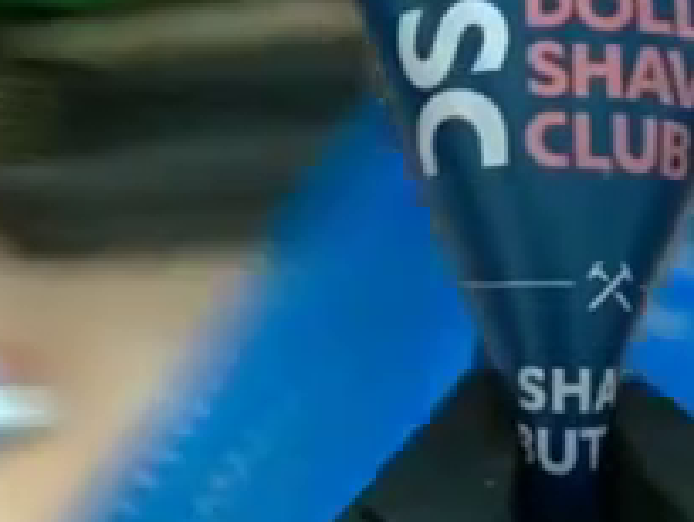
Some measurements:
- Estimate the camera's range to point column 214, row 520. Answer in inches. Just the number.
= 10.0
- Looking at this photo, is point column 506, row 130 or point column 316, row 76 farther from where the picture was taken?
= point column 316, row 76
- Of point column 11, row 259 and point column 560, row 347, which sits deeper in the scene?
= point column 11, row 259
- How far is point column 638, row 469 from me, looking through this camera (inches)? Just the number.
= 3.1
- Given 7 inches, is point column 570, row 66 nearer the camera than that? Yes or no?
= yes
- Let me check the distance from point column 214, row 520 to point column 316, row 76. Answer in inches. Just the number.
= 7.7
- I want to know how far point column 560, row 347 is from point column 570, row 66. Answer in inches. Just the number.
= 0.9
